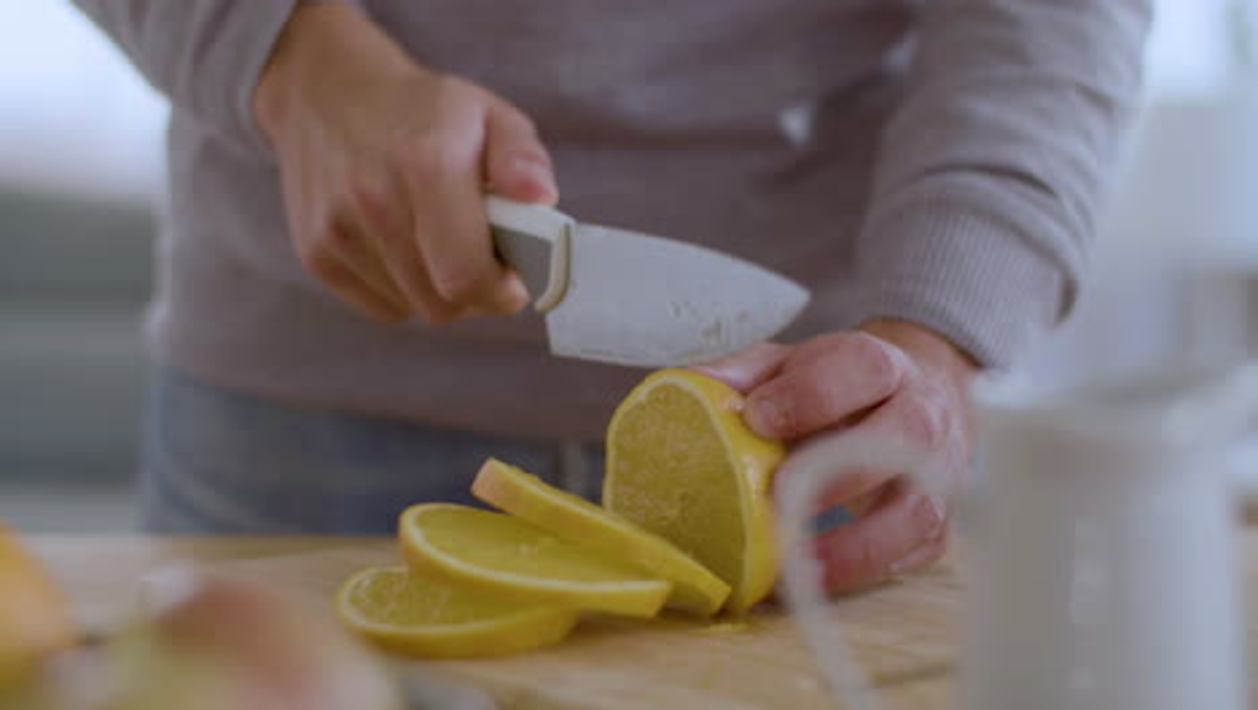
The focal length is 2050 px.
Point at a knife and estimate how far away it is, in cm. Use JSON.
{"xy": [638, 291], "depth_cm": 64.9}
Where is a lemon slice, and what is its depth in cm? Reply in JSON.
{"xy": [522, 560], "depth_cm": 58.5}
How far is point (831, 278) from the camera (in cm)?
80.9
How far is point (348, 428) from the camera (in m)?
0.802
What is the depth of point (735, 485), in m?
0.602
